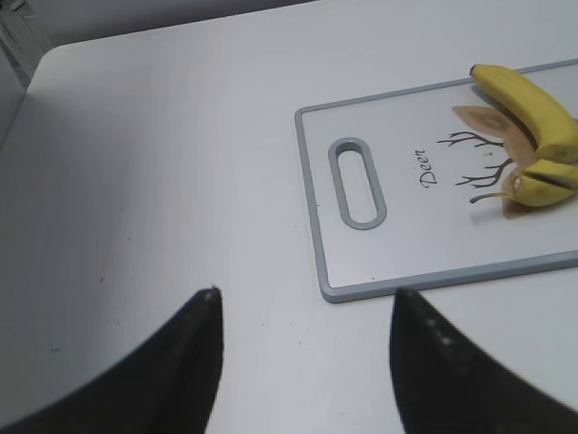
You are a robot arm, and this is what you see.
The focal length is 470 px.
Depth of point [351, 128] from the viewer?
(1) 73 centimetres
(2) 47 centimetres
-> 2
Depth of point [100, 413] from the viewer?
(1) 7 centimetres
(2) 34 centimetres
(3) 12 centimetres
(4) 20 centimetres
-> 1
Depth of point [424, 219] from the viewer?
(1) 12 centimetres
(2) 17 centimetres
(3) 26 centimetres
(4) 39 centimetres
-> 4
Depth of point [543, 336] from the viewer?
(1) 32 centimetres
(2) 54 centimetres
(3) 90 centimetres
-> 1
Depth of point [216, 47] from the viewer?
(1) 17 centimetres
(2) 60 centimetres
(3) 32 centimetres
-> 2
